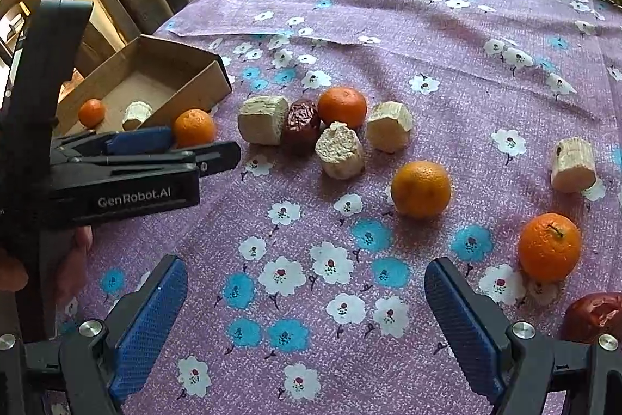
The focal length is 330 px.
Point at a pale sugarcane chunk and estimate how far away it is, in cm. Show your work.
Location: (390, 124)
Edges: (383, 151), (395, 102)
Apparent size = √((395 - 383)² + (151 - 102)²) = 50 px
True size ≈ 3.3 cm
Depth = focal length × true size / apparent size = 330 × 3.3 / 50 = 21.8 cm
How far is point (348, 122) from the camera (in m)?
0.224
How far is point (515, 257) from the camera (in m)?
0.153
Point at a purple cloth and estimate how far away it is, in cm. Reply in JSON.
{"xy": [275, 390], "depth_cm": 14.4}
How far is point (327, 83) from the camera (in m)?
0.274
